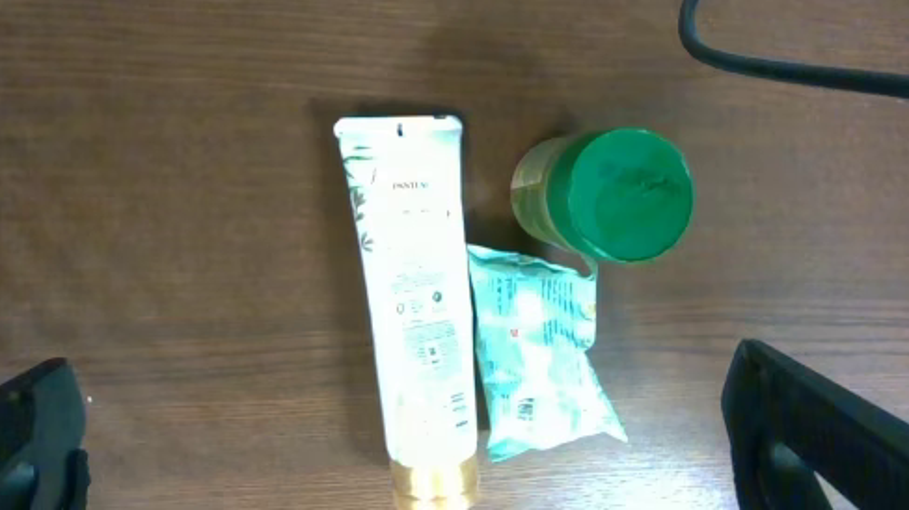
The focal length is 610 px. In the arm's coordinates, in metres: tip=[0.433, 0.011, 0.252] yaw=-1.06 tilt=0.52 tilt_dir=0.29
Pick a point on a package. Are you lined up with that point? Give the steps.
Package: at (550, 408)
Spot straight below the gripper: (331, 256)
Error right in the picture ≈ 0.123 m
Error up in the picture ≈ -0.083 m
Picture right, in the arm's axes = (cos(yaw), sin(yaw)) = (cos(-1.06), sin(-1.06)) = (0.489, -0.872)
Picture up, in the arm's axes = (-sin(yaw), cos(yaw)) = (0.872, 0.489)
Move = error right × picture right + error up × picture up = 0.123 × (0.489, -0.872) + (-0.083) × (0.872, 0.489) = (-0.012, -0.148) m
New position = tip + move = (0.433, 0.011) + (-0.012, -0.148) = (0.421, -0.137) m
Length of the move = √((-0.012)² + (-0.148)²) = 0.148 m
Lined up (within 0.02 m)? 0.148 ≥ 0.02, so no
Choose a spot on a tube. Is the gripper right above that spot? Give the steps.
Tube: at (401, 149)
Spot straight below the gripper: (331, 256)
Error right in the picture ≈ 0.038 m
Error up in the picture ≈ 0.061 m
Picture right, in the arm's axes = (cos(yaw), sin(yaw)) = (cos(-1.06), sin(-1.06)) = (0.489, -0.872)
Picture up, in the arm's axes = (-sin(yaw), cos(yaw)) = (0.872, 0.489)
Move = error right × picture right + error up × picture up = 0.038 × (0.489, -0.872) + 0.061 × (0.872, 0.489) = (0.072, -0.003) m
New position = tip + move = (0.433, 0.011) + (0.072, -0.003) = (0.505, 0.008) m
Length of the move = √(0.072² + (-0.003)²) = 0.072 m
Lined up (within 0.02 m)? 0.072 ≥ 0.02, so no
